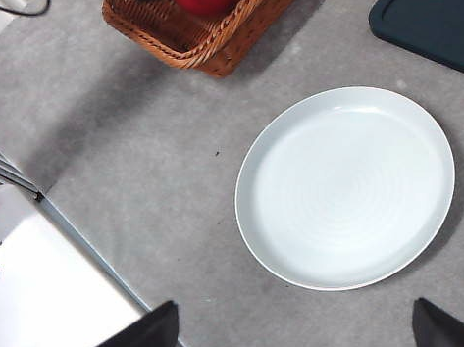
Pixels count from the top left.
<question>Fingertips: closer than 9 inches to the brown wicker basket at (x=233, y=36)?</question>
<answer>No.</answer>
<question>To get my fingers lined up with the white plate at (x=347, y=178), which way and how far do I move sideways, in inches? Reply in plain English.</question>
<answer>The side offset from the fingertips to the white plate at (x=347, y=178) works out to 1.8 inches right.</answer>
<question>My fingers need to get to the red tomato at (x=203, y=2). Left or right, up or down, forward or back, by how much each, in inches? Reply in plain English.</question>
<answer>The displacement from the fingertips to the red tomato at (x=203, y=2) in the end-effector frame is 3.9 inches left, 4.1 inches up and 16.8 inches forward.</answer>
<question>how far forward along the gripper's axis is the white plate at (x=347, y=178) relative to the finger tips
[inches] Reply in plain English.</question>
<answer>The approach depth from the fingertips to the white plate at (x=347, y=178) is about 10.3 inches.</answer>
